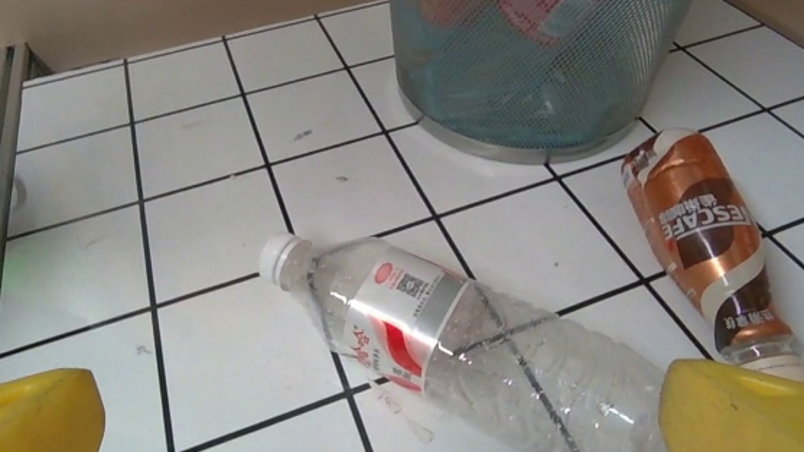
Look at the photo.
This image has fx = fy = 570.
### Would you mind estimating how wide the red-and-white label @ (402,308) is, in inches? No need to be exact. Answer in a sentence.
The span of the red-and-white label @ (402,308) from edge to edge is 2 inches.

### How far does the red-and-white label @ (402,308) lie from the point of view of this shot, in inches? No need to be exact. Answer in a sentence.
Relative to the camera, the red-and-white label @ (402,308) sits at a depth of 11 inches.

